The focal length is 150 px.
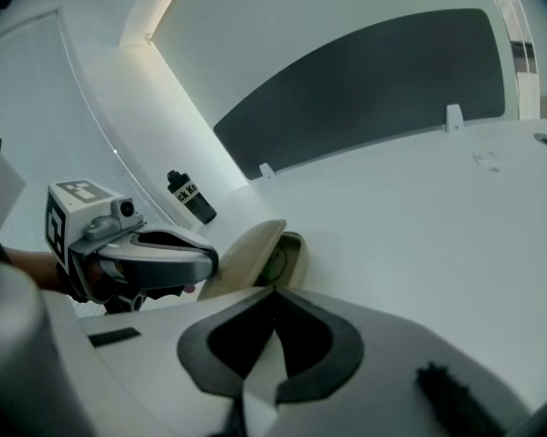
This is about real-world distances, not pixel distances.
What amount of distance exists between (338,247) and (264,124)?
37.7 cm

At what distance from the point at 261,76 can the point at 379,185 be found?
0.550 meters

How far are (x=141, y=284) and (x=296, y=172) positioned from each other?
42.3cm

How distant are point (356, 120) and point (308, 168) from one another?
174 mm

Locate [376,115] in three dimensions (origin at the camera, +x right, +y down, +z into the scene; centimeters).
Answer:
(22.8, -22.6, 25.9)

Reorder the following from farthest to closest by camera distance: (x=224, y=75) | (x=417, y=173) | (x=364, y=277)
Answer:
(x=224, y=75) → (x=417, y=173) → (x=364, y=277)

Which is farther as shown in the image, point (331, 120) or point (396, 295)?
point (331, 120)

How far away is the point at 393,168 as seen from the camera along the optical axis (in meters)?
0.221

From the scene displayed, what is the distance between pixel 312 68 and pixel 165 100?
686 millimetres

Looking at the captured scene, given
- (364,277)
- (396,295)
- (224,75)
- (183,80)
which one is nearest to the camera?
(396,295)

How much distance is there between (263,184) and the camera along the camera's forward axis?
1.677 ft

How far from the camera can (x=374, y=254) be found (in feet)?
0.483

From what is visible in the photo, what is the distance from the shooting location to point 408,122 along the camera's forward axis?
235 millimetres

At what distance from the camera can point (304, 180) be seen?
367mm

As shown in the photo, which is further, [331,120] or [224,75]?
[224,75]

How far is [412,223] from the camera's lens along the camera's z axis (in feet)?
0.467

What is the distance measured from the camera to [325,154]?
0.388 meters

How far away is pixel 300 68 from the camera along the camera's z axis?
24.8 cm

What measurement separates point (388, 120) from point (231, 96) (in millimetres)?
585

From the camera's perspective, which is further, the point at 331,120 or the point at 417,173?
the point at 331,120

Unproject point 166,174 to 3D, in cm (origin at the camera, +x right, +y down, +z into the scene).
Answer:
(-45.9, -18.4, 56.6)

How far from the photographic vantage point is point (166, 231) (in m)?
0.146

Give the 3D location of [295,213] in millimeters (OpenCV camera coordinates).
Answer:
(41, -8, 286)
